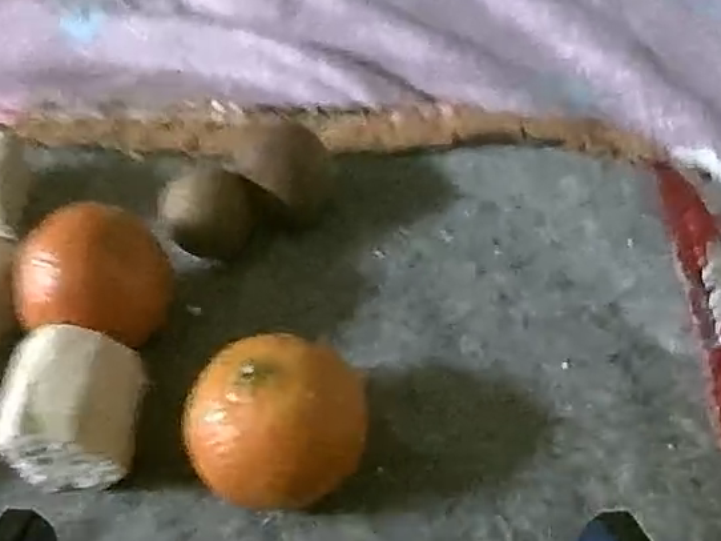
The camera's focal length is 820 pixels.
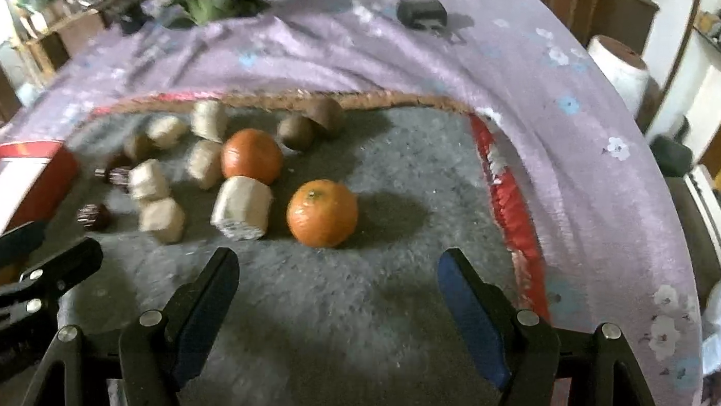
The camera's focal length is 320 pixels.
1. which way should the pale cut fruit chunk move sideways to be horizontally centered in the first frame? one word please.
Right
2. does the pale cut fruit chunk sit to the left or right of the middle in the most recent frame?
Left
